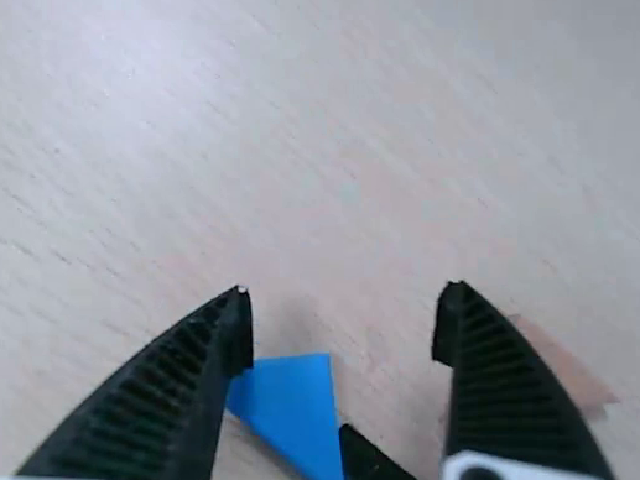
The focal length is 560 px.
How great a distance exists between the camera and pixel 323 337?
146mm

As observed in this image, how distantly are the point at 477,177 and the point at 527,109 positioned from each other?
0.03m

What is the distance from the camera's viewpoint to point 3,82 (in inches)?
5.75

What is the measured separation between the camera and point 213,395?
10.2 cm

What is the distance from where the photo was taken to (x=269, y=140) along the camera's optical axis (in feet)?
0.51

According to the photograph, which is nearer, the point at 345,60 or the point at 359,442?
the point at 359,442

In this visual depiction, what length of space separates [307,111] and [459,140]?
0.05 m

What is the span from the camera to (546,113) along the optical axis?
0.588 ft

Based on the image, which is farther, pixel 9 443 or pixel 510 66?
pixel 510 66

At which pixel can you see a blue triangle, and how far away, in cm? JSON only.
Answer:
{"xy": [294, 416], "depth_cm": 12.8}

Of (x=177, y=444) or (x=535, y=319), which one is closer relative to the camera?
(x=177, y=444)

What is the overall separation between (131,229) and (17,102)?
0.152ft

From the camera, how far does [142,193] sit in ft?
0.48

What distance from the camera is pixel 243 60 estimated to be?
16.1 cm

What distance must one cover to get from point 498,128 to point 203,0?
9.6 centimetres

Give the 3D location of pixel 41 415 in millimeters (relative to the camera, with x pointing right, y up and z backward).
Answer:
(-64, -40, -128)

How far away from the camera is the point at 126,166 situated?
147 millimetres

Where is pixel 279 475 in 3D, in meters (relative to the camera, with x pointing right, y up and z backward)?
(-0.010, -0.056, -0.136)
